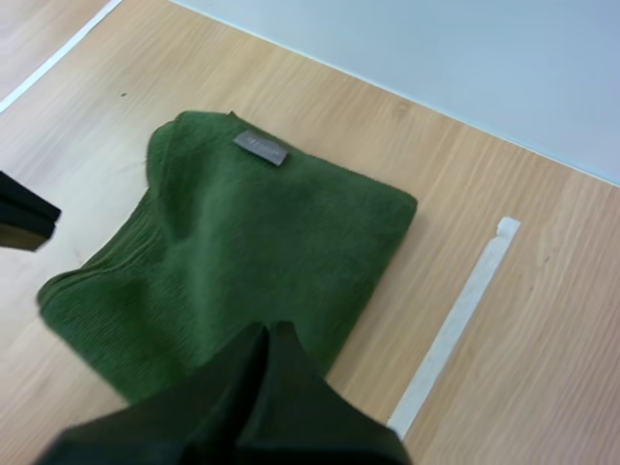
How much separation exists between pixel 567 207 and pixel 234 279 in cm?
22.6

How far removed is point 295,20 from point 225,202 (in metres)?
0.213

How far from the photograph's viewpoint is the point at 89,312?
0.734 feet

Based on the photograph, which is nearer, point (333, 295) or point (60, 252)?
point (333, 295)

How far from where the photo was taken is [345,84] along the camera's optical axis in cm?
31.7

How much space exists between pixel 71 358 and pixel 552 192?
35.4 cm

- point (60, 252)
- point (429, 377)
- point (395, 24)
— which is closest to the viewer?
point (429, 377)

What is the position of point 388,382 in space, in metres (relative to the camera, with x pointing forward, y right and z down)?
(0.228, 0.045, 0.089)

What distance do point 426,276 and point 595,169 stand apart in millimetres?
141

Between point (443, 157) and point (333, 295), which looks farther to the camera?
point (443, 157)

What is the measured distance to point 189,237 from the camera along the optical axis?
25.6 cm

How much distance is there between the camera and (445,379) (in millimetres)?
224

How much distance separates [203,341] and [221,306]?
0.072ft

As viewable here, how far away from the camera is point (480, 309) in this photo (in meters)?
0.236

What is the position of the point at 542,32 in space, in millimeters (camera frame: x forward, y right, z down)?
(308, 188, -169)

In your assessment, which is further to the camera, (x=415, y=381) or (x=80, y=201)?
(x=80, y=201)

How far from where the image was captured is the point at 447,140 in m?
0.285

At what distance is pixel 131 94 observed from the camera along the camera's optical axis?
34.6 centimetres

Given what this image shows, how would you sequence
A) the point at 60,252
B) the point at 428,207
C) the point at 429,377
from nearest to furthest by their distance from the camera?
the point at 429,377
the point at 428,207
the point at 60,252

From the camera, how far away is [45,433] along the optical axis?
242 millimetres

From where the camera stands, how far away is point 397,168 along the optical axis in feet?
0.923

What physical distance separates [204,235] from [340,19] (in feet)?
0.790

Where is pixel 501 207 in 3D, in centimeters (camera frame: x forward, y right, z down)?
(25.9, 13.0, -1.9)
